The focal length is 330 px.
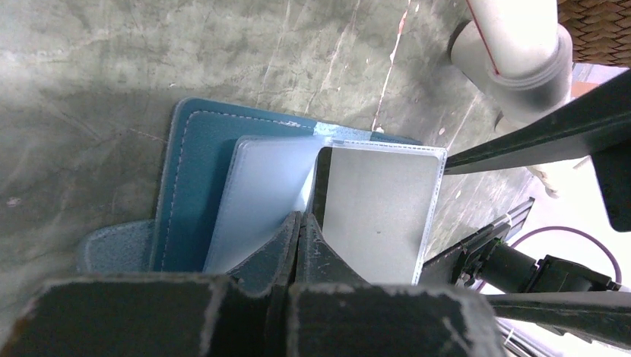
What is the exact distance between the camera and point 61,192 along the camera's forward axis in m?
0.084

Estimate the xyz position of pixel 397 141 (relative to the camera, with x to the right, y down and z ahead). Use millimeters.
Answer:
(48, -21, 192)

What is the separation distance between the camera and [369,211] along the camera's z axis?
148 millimetres

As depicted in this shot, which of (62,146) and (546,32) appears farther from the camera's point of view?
(546,32)

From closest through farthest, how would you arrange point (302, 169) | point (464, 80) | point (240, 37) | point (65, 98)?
point (65, 98) < point (240, 37) < point (302, 169) < point (464, 80)

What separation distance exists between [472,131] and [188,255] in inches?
9.59

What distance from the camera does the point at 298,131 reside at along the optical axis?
0.431 ft

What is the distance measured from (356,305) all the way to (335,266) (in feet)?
0.177

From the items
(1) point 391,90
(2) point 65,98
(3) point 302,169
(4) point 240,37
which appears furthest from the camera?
(1) point 391,90

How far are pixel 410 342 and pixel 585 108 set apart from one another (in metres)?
0.131

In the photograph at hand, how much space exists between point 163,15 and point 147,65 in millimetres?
13

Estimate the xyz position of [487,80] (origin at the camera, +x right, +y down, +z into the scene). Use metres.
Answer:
(0.091, -0.051, 0.172)

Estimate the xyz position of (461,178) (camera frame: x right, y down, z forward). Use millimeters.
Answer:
(132, 0, 298)

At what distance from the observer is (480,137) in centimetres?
29.1

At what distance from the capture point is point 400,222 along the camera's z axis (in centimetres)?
15.0

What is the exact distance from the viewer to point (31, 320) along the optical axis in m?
0.031

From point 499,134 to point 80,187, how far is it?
0.331 metres

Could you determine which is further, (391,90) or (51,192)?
(391,90)

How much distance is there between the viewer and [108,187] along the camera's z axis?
0.301 ft

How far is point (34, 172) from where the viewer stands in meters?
0.079

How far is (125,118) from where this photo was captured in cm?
8.8

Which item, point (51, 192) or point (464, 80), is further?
point (464, 80)

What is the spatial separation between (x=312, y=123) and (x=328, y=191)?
31 mm
